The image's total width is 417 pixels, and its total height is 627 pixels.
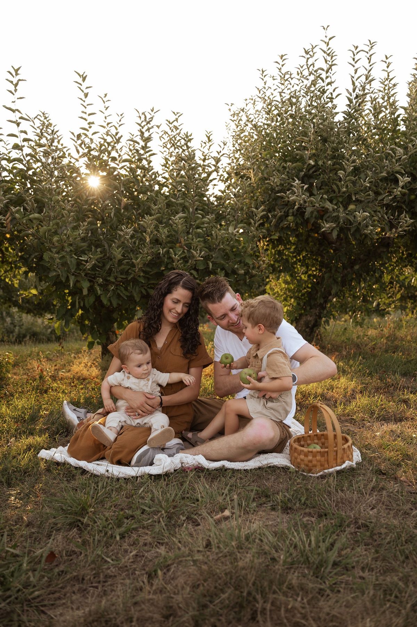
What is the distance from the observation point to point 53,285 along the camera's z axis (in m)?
5.22

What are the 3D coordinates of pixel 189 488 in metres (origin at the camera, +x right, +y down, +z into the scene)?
(-0.12, 1.14, 3.42)

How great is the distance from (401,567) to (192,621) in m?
1.08

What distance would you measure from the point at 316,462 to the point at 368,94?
437 cm

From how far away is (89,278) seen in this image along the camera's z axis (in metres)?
5.14

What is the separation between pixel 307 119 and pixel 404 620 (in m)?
5.24

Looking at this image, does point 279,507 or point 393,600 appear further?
point 279,507

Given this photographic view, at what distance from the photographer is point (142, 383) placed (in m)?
4.18

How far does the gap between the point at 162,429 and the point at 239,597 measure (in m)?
1.67

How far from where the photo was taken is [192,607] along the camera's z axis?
87.2 inches

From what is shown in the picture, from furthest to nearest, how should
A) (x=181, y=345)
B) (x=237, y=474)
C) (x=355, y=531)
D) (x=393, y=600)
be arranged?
(x=181, y=345), (x=237, y=474), (x=355, y=531), (x=393, y=600)

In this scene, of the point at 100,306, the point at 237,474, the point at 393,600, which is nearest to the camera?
the point at 393,600

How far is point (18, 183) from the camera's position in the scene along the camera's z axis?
5137 mm

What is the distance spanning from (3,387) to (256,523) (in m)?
4.34

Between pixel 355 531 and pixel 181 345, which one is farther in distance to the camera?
pixel 181 345

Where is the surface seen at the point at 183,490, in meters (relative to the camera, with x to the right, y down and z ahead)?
(-0.16, 1.14, 3.37)

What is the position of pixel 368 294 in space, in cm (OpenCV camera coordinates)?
(237, -28, 770)

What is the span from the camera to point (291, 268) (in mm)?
7191

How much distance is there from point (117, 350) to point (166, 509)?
1.59m

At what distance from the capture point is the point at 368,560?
8.38 feet

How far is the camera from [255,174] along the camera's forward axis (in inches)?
240

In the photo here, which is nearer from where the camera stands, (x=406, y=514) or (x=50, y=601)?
(x=50, y=601)

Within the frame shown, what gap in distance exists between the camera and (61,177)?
510cm
